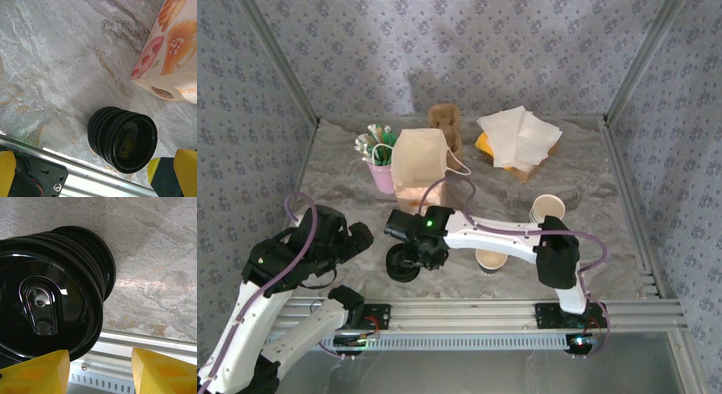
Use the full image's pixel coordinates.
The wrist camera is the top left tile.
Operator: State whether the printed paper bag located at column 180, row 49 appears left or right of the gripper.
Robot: right
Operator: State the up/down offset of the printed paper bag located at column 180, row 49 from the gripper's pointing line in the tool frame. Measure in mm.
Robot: 36 up
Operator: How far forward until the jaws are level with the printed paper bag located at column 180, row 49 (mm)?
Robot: 172
